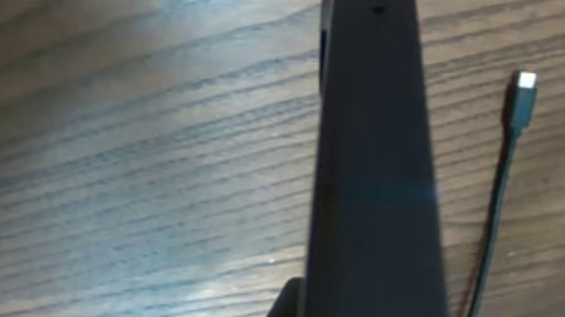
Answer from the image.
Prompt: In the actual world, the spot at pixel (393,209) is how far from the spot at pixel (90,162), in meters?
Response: 0.173m

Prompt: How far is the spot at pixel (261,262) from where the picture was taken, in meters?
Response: 0.265m

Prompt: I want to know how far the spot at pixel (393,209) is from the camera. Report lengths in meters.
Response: 0.070m

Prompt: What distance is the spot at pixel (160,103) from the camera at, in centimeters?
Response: 22.3cm

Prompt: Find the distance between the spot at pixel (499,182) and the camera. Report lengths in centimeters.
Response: 29.2cm

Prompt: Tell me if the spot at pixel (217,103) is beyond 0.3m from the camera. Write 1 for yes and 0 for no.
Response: 0

